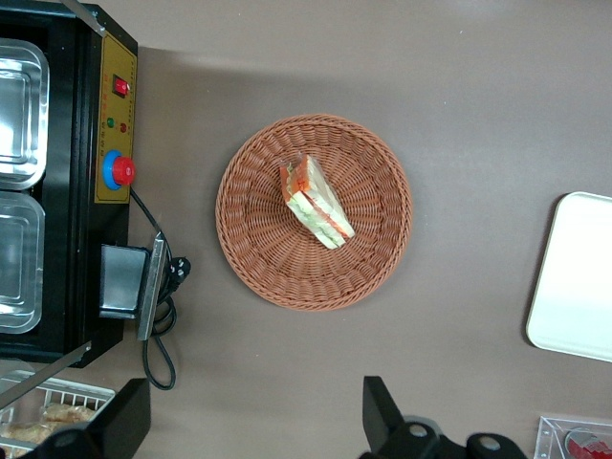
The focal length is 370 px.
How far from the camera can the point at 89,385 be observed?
62.3 centimetres

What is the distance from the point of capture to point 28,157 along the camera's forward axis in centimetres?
46.1

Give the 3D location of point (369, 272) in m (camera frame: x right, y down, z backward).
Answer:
(0.094, 0.058, -0.573)

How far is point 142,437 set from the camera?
0.437 ft

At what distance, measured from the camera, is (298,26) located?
1.917 ft

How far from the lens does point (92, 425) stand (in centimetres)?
10.8

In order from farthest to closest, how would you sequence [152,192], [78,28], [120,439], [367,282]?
1. [152,192]
2. [367,282]
3. [78,28]
4. [120,439]

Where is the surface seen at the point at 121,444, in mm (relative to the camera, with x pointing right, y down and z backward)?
(-60, 68, -119)

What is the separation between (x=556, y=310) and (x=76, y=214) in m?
0.73

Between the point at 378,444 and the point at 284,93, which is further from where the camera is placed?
the point at 284,93

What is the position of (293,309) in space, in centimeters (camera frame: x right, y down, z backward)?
(-2.4, 11.4, -56.4)

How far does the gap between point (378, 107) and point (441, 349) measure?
1.349 feet

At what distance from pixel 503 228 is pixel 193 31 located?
59.1cm

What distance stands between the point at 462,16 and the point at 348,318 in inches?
20.34

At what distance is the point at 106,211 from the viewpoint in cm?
52.4

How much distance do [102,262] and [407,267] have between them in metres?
0.46

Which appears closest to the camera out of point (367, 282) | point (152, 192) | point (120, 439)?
point (120, 439)

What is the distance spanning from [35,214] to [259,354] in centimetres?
38.0

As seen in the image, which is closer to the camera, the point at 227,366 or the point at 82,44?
the point at 82,44

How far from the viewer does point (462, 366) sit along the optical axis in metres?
0.62

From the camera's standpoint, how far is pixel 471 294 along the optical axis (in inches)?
24.08

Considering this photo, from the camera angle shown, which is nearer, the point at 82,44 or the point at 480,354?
the point at 82,44

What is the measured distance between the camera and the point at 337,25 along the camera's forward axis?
1.917 feet
